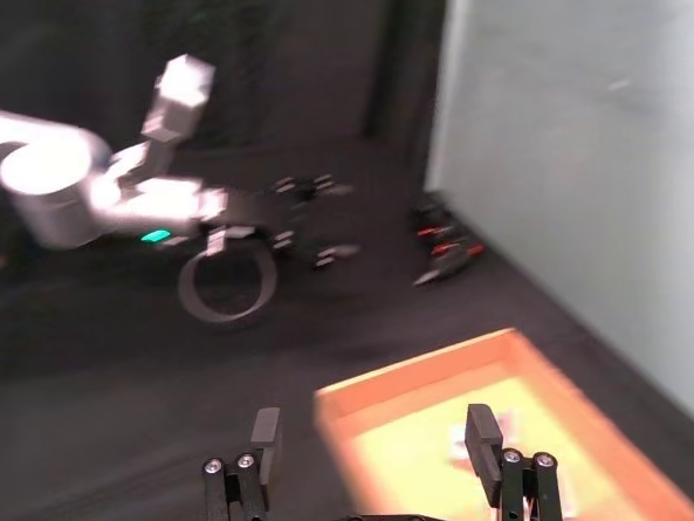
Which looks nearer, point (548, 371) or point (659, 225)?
point (548, 371)

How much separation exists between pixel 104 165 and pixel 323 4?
611 mm

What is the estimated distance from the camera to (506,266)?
0.599 metres

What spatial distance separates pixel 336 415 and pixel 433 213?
0.319 metres

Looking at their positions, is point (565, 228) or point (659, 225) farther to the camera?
point (565, 228)

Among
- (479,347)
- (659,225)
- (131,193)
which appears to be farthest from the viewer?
(659,225)

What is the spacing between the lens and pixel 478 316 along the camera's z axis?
518 millimetres

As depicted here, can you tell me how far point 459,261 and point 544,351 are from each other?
5.75 inches

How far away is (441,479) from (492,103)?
84.2 centimetres

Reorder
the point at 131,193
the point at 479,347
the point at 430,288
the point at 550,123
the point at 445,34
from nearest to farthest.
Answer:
1. the point at 131,193
2. the point at 479,347
3. the point at 430,288
4. the point at 550,123
5. the point at 445,34

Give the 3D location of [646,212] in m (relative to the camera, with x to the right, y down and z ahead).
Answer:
(0.463, -0.074, 0.714)

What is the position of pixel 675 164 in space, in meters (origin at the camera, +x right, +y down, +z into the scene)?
(0.471, -0.138, 0.662)

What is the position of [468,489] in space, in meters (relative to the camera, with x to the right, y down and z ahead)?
(0.093, 0.176, 0.353)

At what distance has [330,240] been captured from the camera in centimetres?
61.2

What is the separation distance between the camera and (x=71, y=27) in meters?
0.721

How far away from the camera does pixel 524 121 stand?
2.981 ft

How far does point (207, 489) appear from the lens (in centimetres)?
12.6

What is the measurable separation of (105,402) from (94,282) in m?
0.166

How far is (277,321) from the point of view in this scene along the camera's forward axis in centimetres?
48.1

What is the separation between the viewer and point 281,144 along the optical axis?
2.793 ft

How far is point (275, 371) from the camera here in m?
0.428

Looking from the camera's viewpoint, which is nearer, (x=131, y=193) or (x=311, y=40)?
(x=131, y=193)

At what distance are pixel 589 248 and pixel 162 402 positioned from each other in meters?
0.748
